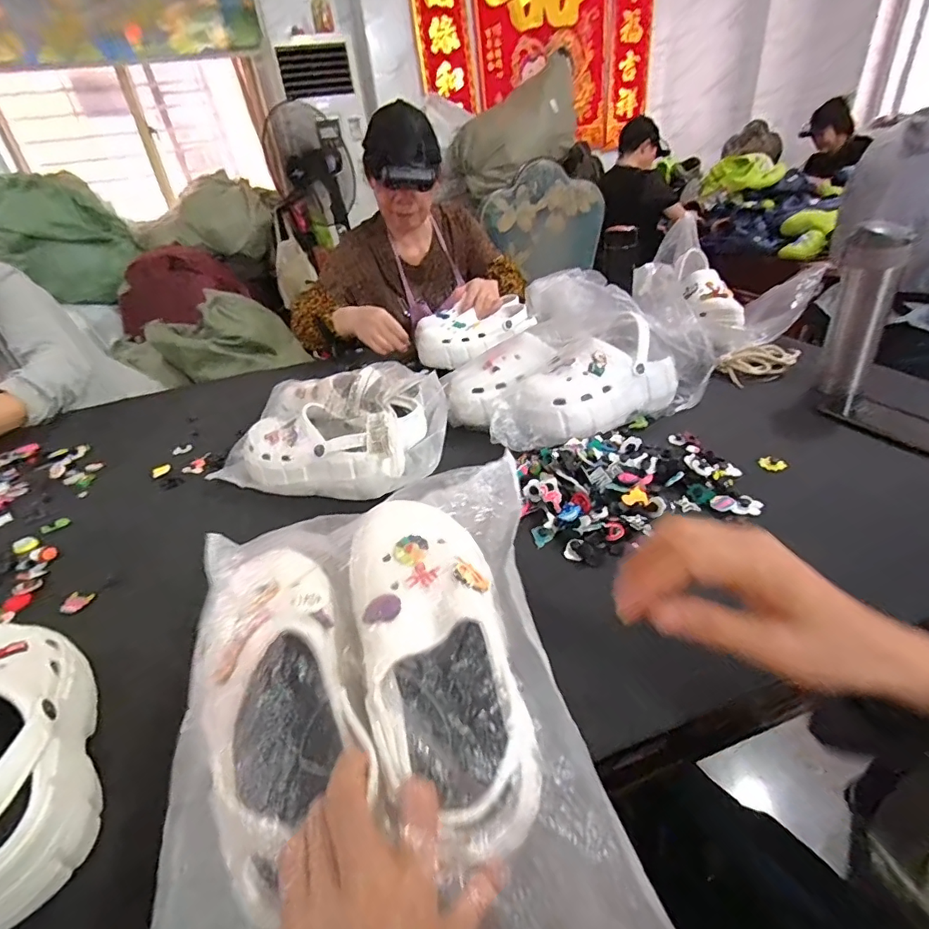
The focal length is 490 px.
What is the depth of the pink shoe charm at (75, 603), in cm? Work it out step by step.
Endpoints: (64, 614), (93, 592)
Physical size ≈ 4.0 cm
Size in pixels = sqrt((93 - 64)^2 + (614 - 592)^2) = 36 px
Distance = focal length * physical size / size in pixels = 490 * 4.0 / 36 = 54.4 cm
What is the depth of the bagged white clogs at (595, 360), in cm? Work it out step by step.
Endpoints: (446, 396), (701, 327)
Physical size ≈ 41.1 cm
Size in pixels = sqrt((701 - 446)^2 + (396 - 327)^2) = 264 px
Distance = focal length * physical size / size in pixels = 490 * 41.1 / 264 = 76.3 cm
